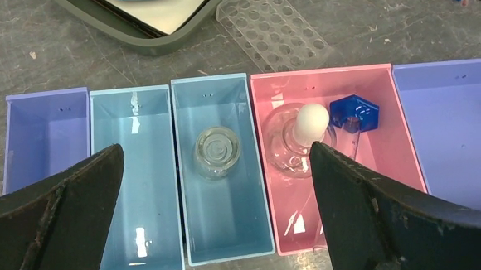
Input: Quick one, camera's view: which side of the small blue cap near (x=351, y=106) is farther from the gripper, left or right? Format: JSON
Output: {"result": "right"}
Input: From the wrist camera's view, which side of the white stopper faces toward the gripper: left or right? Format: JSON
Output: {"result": "left"}
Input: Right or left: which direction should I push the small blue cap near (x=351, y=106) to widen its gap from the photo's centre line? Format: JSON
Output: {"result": "right"}
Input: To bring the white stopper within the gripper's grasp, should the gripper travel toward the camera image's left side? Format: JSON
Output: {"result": "no"}
